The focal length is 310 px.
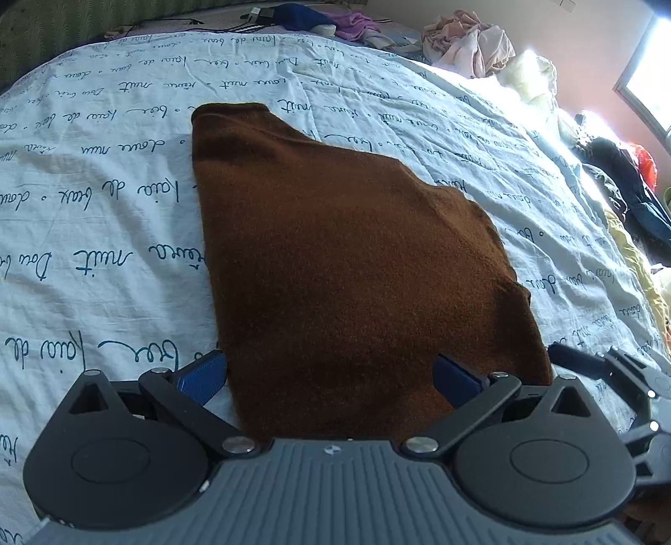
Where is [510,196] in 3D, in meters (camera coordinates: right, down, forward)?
(0.231, -0.108, 0.342)

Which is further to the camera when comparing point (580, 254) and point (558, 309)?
point (580, 254)

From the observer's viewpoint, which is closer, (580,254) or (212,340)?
(212,340)

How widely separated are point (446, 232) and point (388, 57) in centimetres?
48.5

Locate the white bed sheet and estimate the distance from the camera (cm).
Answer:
[84,176], 19.4 cm

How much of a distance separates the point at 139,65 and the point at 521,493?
1.704ft

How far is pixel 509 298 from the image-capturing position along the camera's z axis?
0.623ft

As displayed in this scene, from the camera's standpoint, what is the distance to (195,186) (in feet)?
0.73

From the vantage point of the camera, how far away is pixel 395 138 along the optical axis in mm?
341

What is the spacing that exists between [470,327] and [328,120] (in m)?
0.27

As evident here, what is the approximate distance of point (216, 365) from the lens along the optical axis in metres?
0.12

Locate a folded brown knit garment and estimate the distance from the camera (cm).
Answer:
(347, 268), 18.2 cm

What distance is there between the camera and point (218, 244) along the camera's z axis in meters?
0.18

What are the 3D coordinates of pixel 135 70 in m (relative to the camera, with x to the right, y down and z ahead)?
(-0.262, -0.284, 0.287)

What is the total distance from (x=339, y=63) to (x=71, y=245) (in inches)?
17.28

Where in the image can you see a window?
(654, 84)

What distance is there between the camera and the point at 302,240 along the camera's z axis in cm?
18.7

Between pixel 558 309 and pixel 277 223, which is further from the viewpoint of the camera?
pixel 558 309

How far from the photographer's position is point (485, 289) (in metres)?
0.19

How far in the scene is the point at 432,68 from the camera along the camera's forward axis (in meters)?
0.51
